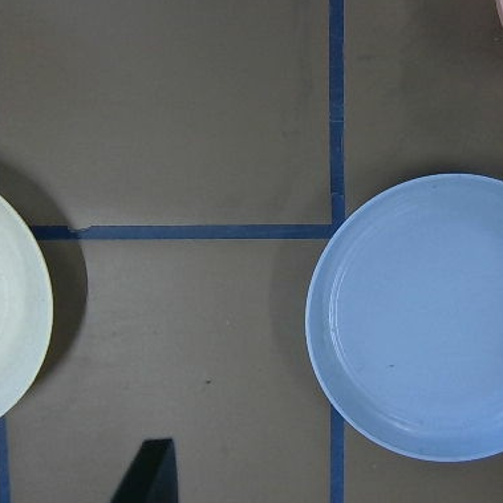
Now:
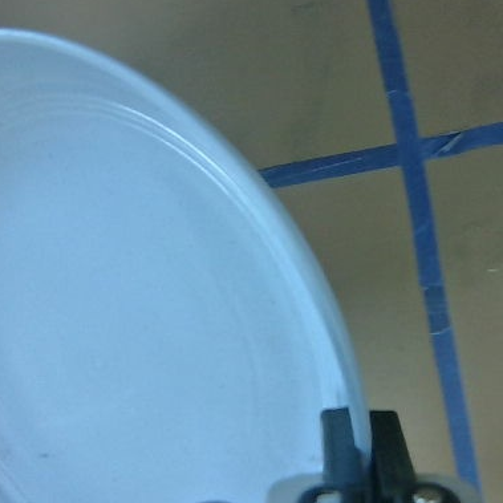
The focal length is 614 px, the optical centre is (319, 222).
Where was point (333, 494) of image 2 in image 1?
on the gripper
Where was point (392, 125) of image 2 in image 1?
[329, 213]
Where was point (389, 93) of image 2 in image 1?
[331, 194]
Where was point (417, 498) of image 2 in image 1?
on the gripper
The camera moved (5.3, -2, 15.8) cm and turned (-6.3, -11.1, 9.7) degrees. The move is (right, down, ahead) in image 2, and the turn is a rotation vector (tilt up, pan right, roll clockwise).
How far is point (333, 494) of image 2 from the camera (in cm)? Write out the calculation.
Match in image 1: it moves with the camera, so can't triangulate
Depth ≈ 11.5 cm
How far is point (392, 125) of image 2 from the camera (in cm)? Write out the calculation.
Match in image 1: (329, 213)
Lens distortion: small
With the camera's turn undone = (329, 213) rotated by (6.3, 11.1, -9.7) degrees = (442, 132)
Shift in x = 442 - 392 = 50 px
Pixels from centre = 442 - 319 = 123 px
Depth = (focal length × move right - pixels from centre × move ahead) / shift = (614 × 5.3 - 123 × 15.8) / 50 = (3254.2 - 1943.4) / 50 = 1310.8 / 50 = 26.2 cm
